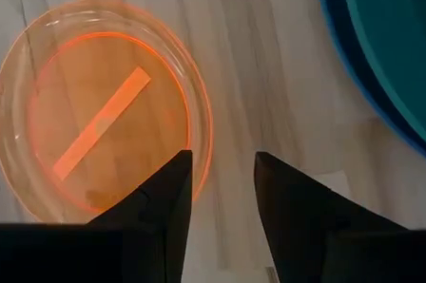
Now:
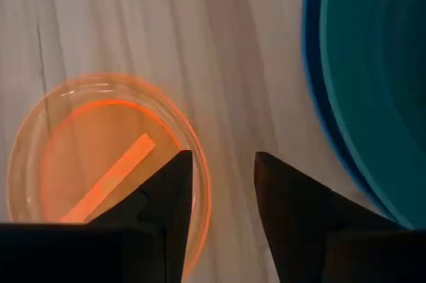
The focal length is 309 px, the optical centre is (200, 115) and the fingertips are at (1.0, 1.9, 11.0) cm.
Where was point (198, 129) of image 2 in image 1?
[197, 60]
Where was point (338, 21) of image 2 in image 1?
out of view
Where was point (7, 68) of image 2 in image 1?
out of view
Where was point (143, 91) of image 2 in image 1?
[134, 18]
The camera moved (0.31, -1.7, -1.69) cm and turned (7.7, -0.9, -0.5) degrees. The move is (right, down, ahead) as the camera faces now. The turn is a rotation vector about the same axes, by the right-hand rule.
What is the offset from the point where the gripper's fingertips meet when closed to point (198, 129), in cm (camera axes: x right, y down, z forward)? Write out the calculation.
In image 1: (197, 60)
Lens distortion: small
With the camera's turn undone = (197, 60) rotated by (-7.7, 0.9, 0.5) degrees = (202, 102)
Disparity in y = 102 - 129 = -27 px
Pixels from centre = 102 - 115 = -13 px
Depth = (focal length * move down - pixels from centre * move ahead) / disparity = (309 * (-1.7) - (-13) * (-1.69)) / (-27) = (-525.3 - 21.97) / (-27) = -547.27 / (-27) = 20.3 cm
Right of the camera = (x - centre x) * depth / focal length = (198 - 200) * 20.3 / 309 = -0.1 cm
Down from the camera = (y - centre y) * depth / focal length = (129 - 115) * 20.3 / 309 = 0.9 cm
Offset = (right, down, depth) - fingertips = (-0.1, 0.9, 20.3) - (1.0, 1.9, 11.0) = (-1.1, -1.0, 9.3) cm
Between the fingers? no
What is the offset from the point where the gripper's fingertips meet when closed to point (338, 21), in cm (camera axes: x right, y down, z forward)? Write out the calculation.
In image 1: out of view, so can't triangulate
Estimated depth: about 14.4 cm
Right of the camera = (x - centre x) * depth / focal length = (338 - 200) * 14.4 / 309 = 6.4 cm
Down from the camera = (y - centre y) * depth / focal length = (21 - 115) * 14.4 / 309 = -4.4 cm
Offset = (right, down, depth) - fingertips = (6.4, -4.4, 14.4) - (1.0, 1.9, 11.0) = (5.4, -6.3, 3.4) cm
Between the fingers? no
